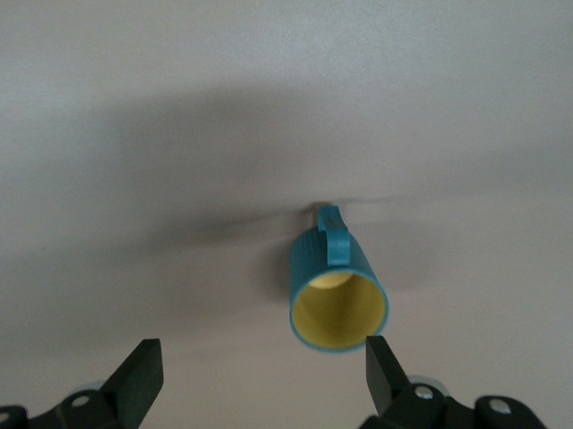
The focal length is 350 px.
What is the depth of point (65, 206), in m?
0.341
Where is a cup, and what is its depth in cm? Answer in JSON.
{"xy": [338, 299], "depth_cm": 35.1}
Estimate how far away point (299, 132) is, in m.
0.315
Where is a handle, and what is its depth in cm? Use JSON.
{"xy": [331, 223], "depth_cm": 29.1}
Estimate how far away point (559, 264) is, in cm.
36.9
